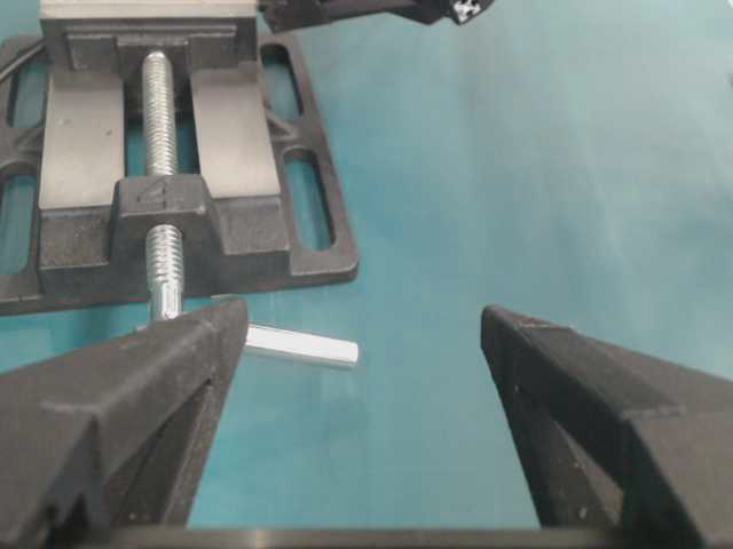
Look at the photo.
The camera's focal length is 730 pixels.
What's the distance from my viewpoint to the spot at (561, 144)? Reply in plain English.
The picture puts the spot at (561, 144) at a depth of 41.6 cm.
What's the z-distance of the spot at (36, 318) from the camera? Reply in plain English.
The spot at (36, 318) sits 30.7 cm from the camera.
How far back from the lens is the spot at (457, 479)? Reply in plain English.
Seen from the camera, the spot at (457, 479) lies at a depth of 28.4 cm.
